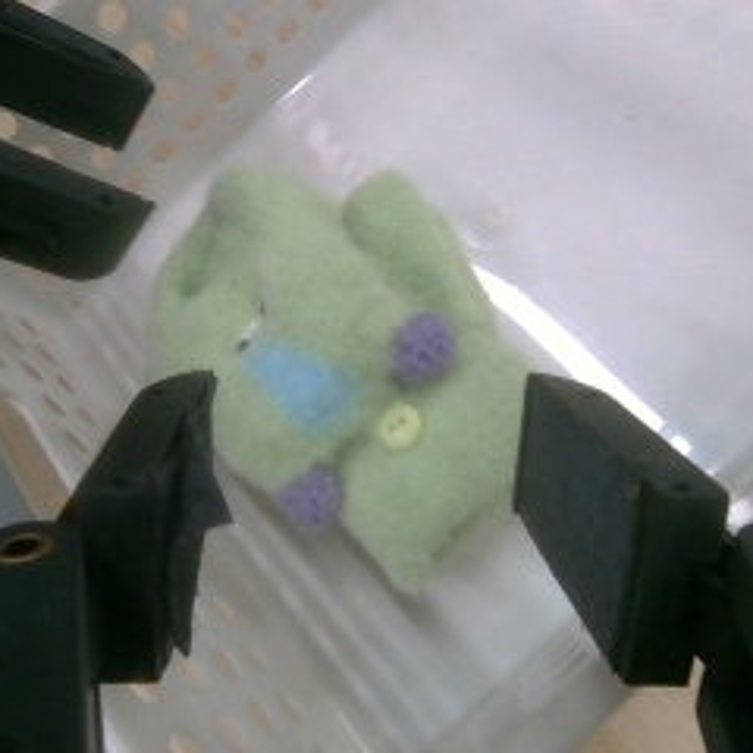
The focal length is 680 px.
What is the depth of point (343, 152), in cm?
23.7
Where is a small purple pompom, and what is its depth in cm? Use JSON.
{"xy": [428, 337], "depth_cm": 15.8}
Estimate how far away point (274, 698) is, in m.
0.167
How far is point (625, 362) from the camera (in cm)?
18.6
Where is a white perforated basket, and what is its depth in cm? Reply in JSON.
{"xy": [685, 158], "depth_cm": 19.6}
